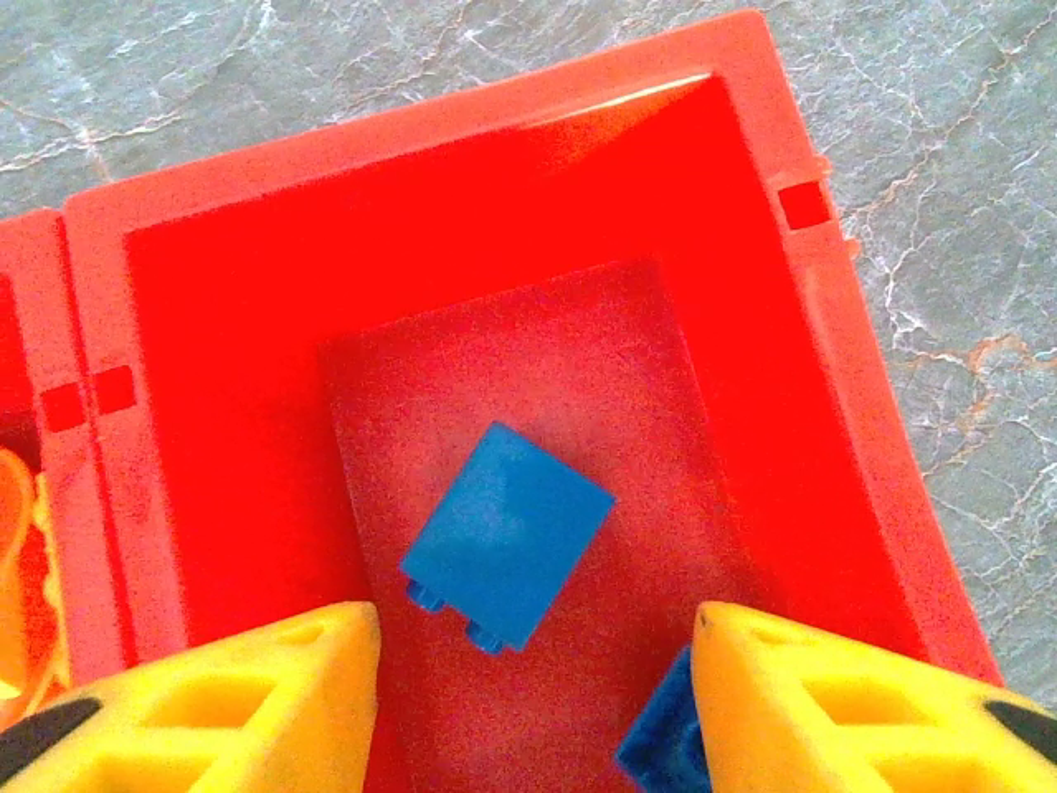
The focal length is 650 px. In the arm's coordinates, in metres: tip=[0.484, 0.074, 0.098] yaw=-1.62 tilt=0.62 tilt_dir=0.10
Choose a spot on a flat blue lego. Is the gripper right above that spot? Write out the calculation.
Flat blue lego: at (506, 534)
Spot straight below the gripper: (558, 591)
Offset right in the picture: about -0.011 m
Offset up in the picture: about 0.012 m
Picture right, in the arm's axes = (cos(yaw), sin(yaw)) = (cos(-1.62), sin(-1.62)) = (-0.049, -0.999)
Picture up, in the arm's axes = (-sin(yaw), cos(yaw)) = (0.999, -0.049)
Move = offset right * picture right + offset up * picture up = -0.011 * (-0.049, -0.999) + 0.012 * (0.999, -0.049) = (0.013, 0.010) m
New position = tip + move = (0.484, 0.074) + (0.013, 0.010) = (0.497, 0.084) m
Length of the move = sqrt(0.013^2 + 0.010^2) = 0.016 m
Lined up (within 0.02 m)? 0.016 < 0.02, so yes
